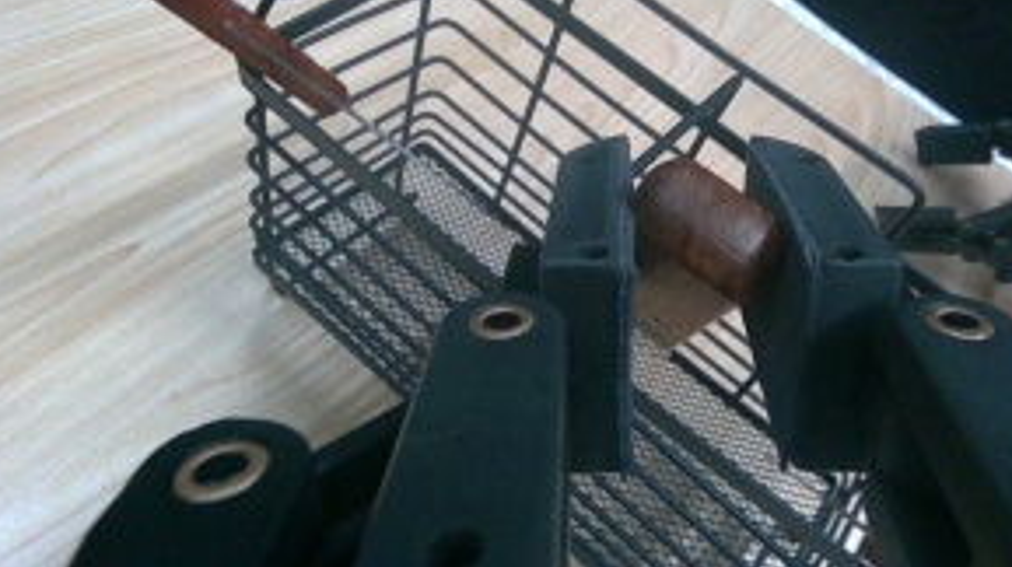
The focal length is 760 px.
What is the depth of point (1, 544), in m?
0.207
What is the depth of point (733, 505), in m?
0.264
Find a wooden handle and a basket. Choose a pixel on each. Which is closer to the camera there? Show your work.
Wooden handle: pixel (702, 222), depth ~ 9.3 cm
Basket: pixel (376, 264), depth ~ 29.5 cm
Comparison: 9.3 < 29.5
Answer: wooden handle
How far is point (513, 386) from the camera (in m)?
0.063
